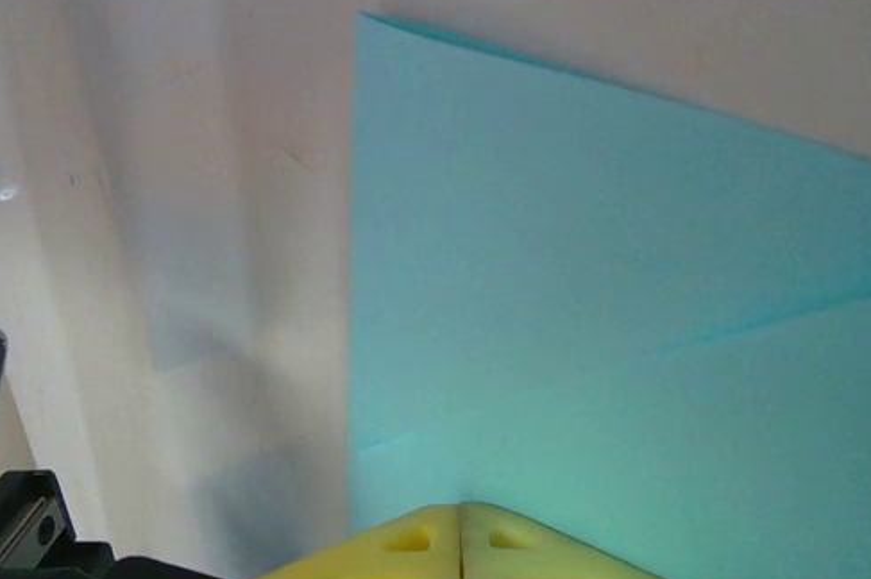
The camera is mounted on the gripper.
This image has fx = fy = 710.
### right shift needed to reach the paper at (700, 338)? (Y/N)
Y

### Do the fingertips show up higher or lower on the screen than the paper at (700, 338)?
lower

